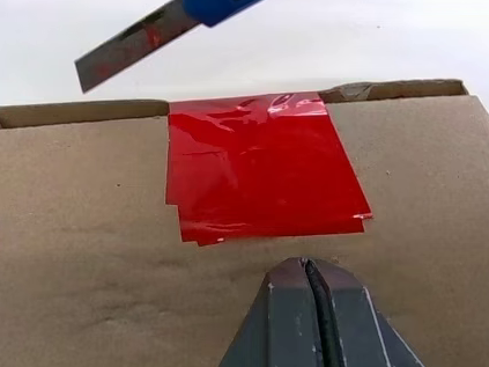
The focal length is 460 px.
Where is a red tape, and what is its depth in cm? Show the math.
Location: (258, 166)
Edge pixels: (168, 175), (348, 161)
Size in the image = sqrt((348 - 168)^2 + (175 - 161)^2) = 181 px
Real size ≈ 4.9 cm
Distance = focal length * real size / size in the image = 460 * 4.9 / 181 = 12.5 cm
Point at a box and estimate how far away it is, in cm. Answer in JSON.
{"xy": [96, 324], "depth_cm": 9.5}
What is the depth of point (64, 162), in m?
0.12
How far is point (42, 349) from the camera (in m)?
0.09
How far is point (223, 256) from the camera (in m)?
0.11
